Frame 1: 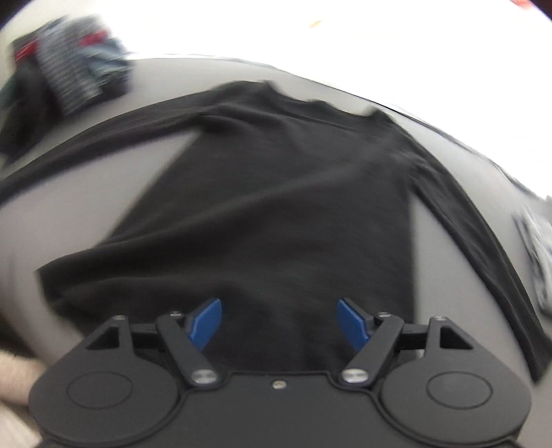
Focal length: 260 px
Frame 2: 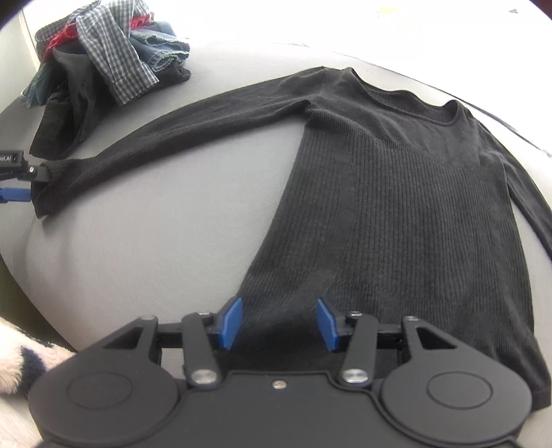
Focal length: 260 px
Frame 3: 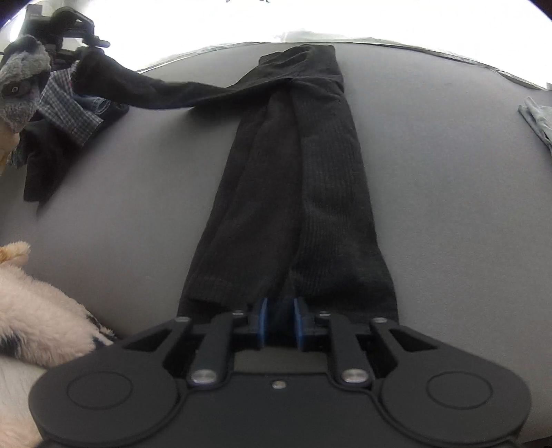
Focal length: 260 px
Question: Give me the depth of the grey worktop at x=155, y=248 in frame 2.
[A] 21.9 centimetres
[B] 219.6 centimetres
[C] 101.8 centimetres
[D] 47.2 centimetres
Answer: [A]

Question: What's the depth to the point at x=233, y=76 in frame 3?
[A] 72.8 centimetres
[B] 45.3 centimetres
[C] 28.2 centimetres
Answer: [B]

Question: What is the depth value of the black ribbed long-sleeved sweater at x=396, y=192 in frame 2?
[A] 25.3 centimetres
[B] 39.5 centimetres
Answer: [A]

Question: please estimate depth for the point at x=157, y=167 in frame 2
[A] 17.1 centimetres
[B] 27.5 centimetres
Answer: [B]

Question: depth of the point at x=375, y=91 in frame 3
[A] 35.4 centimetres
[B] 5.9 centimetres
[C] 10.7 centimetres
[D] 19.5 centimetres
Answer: [A]

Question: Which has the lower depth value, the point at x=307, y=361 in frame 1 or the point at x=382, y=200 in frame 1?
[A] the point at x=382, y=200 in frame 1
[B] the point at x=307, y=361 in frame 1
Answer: [B]

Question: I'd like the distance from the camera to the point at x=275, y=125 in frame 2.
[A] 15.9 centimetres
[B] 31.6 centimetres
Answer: [B]

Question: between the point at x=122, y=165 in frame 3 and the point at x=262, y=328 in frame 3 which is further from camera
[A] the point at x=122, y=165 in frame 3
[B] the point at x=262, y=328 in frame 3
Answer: [A]

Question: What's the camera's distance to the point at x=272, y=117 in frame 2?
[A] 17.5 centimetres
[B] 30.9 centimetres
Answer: [B]

